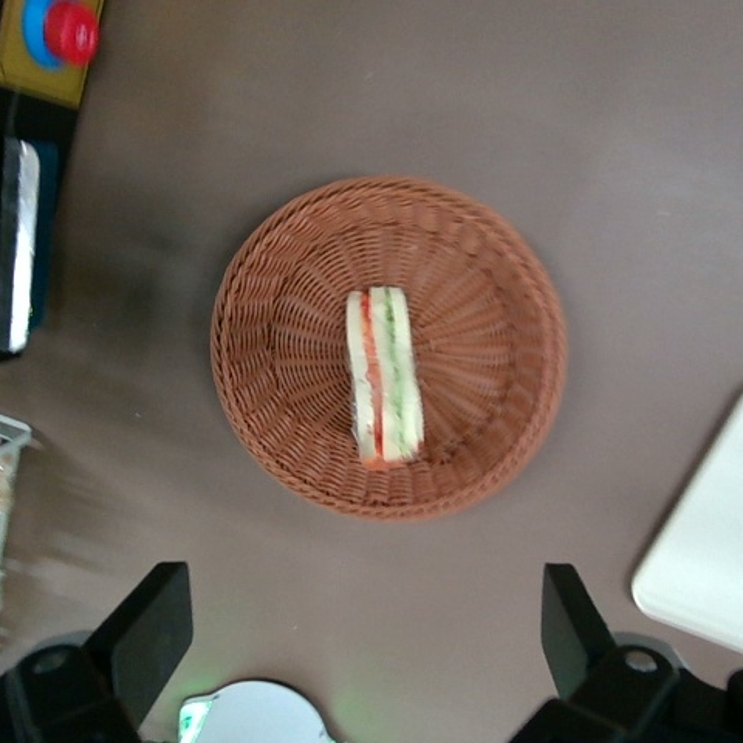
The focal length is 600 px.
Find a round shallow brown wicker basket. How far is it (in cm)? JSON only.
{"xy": [488, 296], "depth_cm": 51.6}
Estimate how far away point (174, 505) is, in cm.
61.0
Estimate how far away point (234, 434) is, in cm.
58.3
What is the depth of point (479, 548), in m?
0.60
